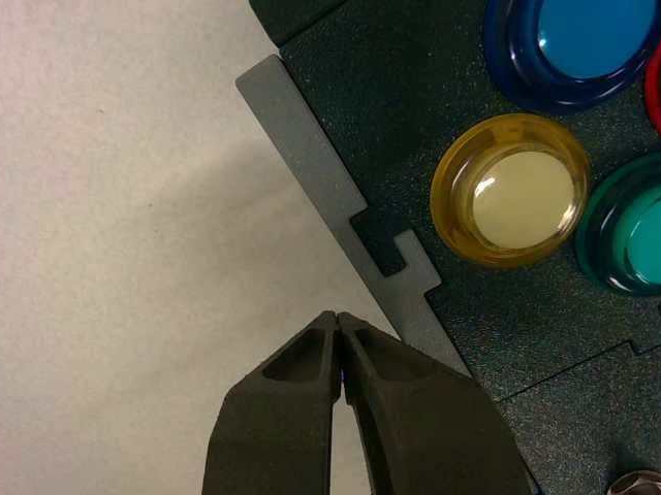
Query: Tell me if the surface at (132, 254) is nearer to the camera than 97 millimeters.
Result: No.
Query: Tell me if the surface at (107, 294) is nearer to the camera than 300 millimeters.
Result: Yes.
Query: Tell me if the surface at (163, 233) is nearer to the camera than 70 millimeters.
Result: No.
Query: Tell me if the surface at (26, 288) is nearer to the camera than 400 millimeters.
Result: Yes.
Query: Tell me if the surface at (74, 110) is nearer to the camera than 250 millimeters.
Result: Yes.
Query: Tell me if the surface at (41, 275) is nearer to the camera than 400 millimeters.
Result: Yes.
